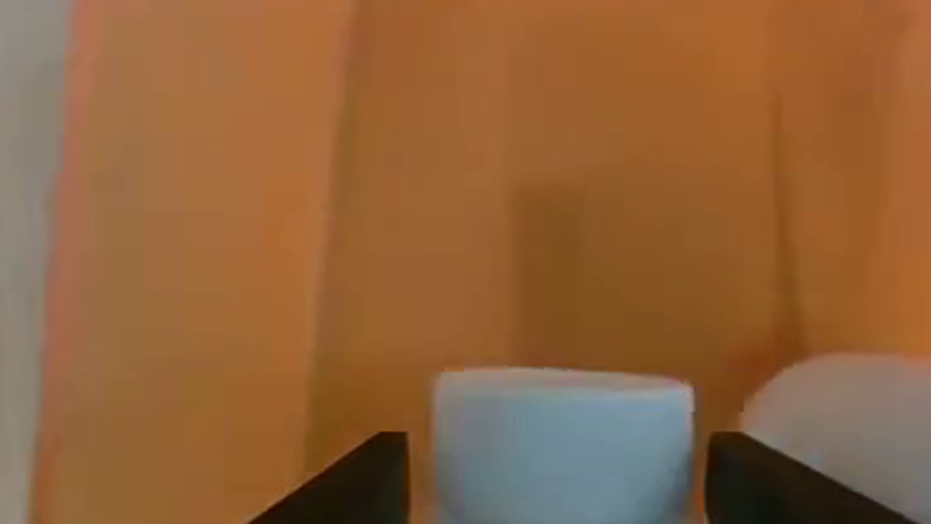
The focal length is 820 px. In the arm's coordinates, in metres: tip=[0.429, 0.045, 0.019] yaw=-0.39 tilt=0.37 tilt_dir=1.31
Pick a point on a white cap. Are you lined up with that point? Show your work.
White cap: pixel (562, 442)
Where the gripper would land: (573, 479)
Error right in the image ≈ -0.001 m
Error up in the image ≈ 0.006 m
Image right, in the arm's axes = (cos(yaw), sin(yaw)) = (cos(-0.39), sin(-0.39)) = (0.925, -0.380)
Image up, in the arm's axes = (-sin(yaw), cos(yaw)) = (0.380, 0.925)
Move = error right × image right + error up × image up = -0.001 × (0.925, -0.380) + 0.006 × (0.380, 0.925) = (0.001, 0.006) m
Target = tip + move = (0.429, 0.045) + (0.001, 0.006) = (0.430, 0.051) m
Distance to move = √(0.001² + 0.006²) = 0.006 m
Lined up (within 0.02 m)? 0.006 < 0.02, so yes
